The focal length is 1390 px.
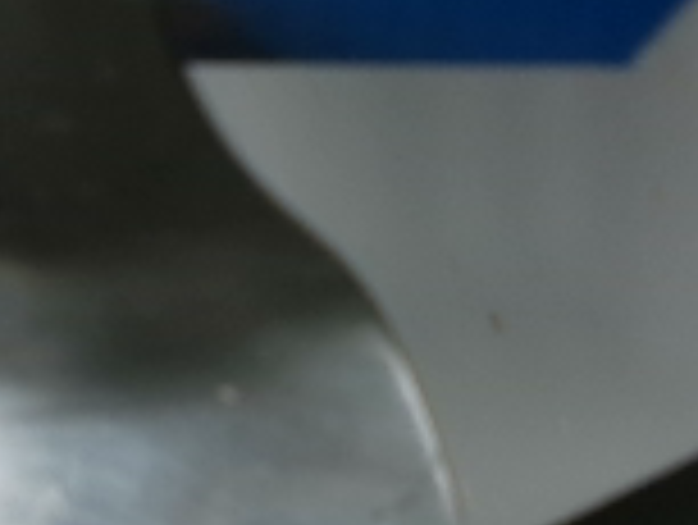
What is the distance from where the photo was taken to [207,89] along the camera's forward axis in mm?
165

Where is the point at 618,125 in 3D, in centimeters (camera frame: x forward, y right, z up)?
(17.2, 3.3, 1.7)

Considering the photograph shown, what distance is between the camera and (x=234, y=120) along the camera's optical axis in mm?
168

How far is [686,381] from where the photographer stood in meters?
0.200

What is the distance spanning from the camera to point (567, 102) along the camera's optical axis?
0.555 ft

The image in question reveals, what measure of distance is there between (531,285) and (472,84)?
33 millimetres

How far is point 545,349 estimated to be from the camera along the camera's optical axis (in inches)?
7.66

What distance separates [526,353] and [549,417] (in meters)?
0.014

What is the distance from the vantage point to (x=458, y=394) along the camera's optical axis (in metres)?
0.199

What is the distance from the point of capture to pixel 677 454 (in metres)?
0.210

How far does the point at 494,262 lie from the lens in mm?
184

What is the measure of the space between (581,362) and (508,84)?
0.158ft

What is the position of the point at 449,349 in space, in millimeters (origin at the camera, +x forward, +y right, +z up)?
(193, 14, -12)

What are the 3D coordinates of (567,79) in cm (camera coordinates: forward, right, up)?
(16.7, 2.6, 2.1)

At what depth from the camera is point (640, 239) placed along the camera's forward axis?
0.602 ft
